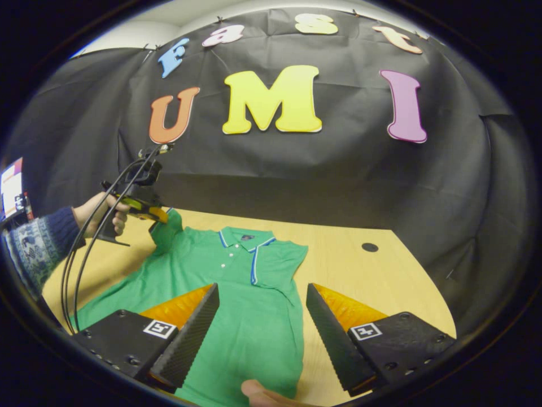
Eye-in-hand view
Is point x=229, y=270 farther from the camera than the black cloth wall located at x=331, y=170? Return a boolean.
False
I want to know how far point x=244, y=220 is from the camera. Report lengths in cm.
~65.5 centimeters.
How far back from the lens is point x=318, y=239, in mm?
~532 millimeters.
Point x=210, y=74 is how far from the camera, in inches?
~21.2 inches.
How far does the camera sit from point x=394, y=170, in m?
~0.487 meters.
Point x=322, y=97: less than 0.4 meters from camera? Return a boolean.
False
